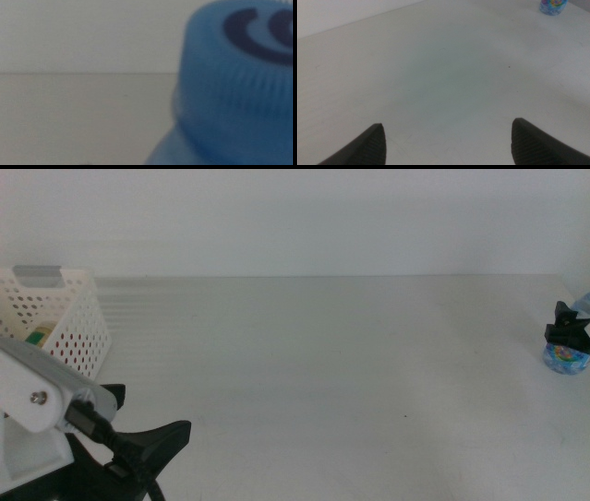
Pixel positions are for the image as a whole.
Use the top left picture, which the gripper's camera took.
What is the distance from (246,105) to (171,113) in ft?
0.226

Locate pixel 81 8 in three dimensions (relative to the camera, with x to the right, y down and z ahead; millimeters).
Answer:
(-46, -53, 311)

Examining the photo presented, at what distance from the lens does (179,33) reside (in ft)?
1.094

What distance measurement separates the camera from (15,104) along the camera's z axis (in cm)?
30.9

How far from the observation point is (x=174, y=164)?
272mm

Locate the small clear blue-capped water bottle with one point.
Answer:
(267, 100)

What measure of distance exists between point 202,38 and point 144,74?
0.057 meters

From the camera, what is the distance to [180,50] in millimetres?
345

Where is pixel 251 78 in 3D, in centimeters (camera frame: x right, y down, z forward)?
(8.7, -0.3, 34.5)

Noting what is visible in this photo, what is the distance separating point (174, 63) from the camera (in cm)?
35.2

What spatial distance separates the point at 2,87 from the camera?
0.324m

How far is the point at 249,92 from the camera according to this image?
1.133 ft

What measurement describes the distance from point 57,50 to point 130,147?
101 mm

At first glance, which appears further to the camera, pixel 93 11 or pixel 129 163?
pixel 93 11

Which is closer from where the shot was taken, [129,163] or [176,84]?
[129,163]

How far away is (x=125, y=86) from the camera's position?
0.337 meters

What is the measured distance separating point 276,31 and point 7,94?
0.692ft

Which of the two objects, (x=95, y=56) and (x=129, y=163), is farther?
(x=95, y=56)
